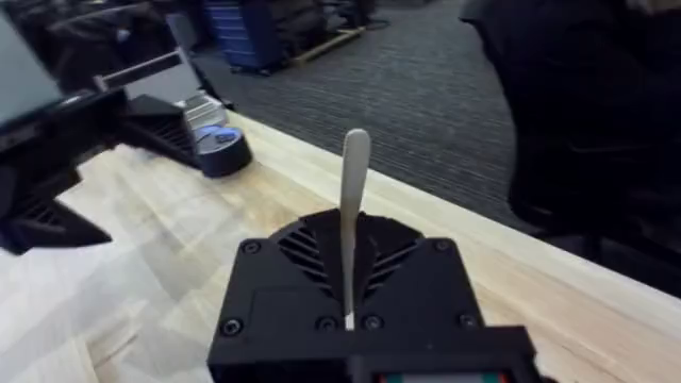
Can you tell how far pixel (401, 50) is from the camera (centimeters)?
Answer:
Looks like 382.1 centimeters.
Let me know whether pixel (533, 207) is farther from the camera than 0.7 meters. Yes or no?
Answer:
yes
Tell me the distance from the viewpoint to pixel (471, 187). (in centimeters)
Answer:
It's 190.1 centimeters away.
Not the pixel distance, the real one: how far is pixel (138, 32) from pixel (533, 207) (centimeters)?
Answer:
Looks like 168.2 centimeters.
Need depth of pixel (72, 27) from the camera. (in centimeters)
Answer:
Estimated at 153.8 centimeters.
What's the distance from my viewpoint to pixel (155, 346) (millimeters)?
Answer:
I'd estimate 397 millimeters.
